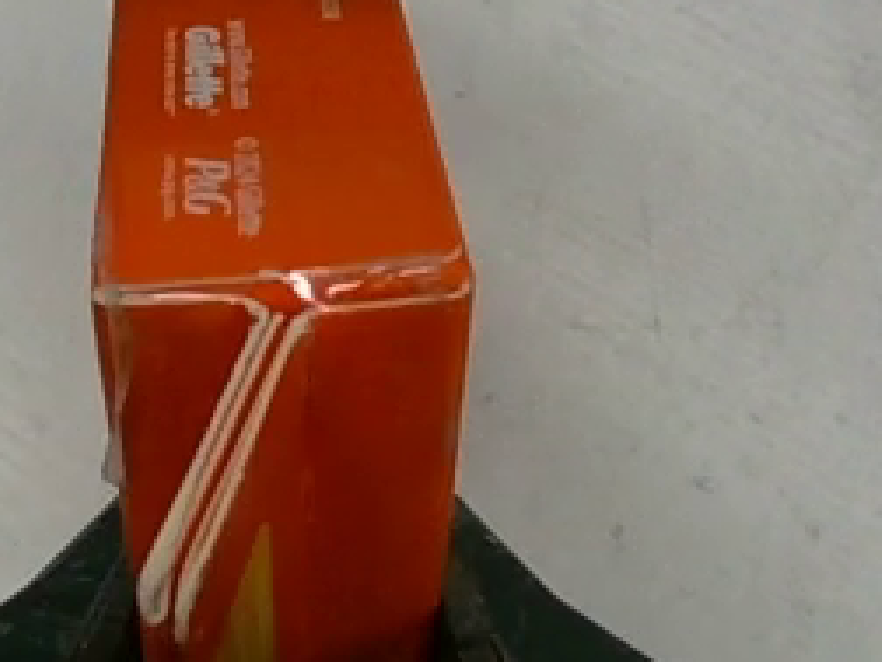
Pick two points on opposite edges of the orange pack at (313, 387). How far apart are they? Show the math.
True size ~ 2.3 cm
Endpoints: (106, 387), (460, 387)
Size in pixels = 460 - 106 = 354 px
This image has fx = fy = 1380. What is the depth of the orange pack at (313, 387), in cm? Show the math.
Depth = focal length * true size / size in pixels = 1380 * 2.3 / 354 = 9.0 cm
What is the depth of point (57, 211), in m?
0.296
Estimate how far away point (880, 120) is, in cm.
30.8
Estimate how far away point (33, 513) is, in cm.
27.3
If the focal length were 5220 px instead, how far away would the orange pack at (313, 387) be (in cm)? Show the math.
Depth = focal length * true size / size in pixels = 5220 * 2.3 / 354 = 33.9 cm
